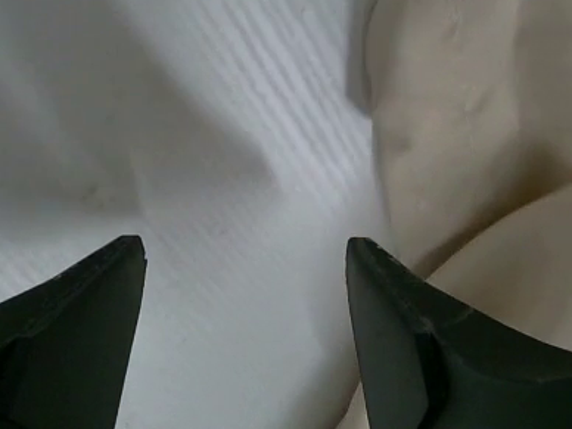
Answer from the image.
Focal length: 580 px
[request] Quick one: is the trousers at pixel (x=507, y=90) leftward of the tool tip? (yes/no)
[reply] No
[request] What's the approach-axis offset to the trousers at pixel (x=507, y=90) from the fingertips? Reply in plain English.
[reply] In the gripper's forward direction, the gap from the tips to the trousers at pixel (x=507, y=90) measures 5.2 centimetres.
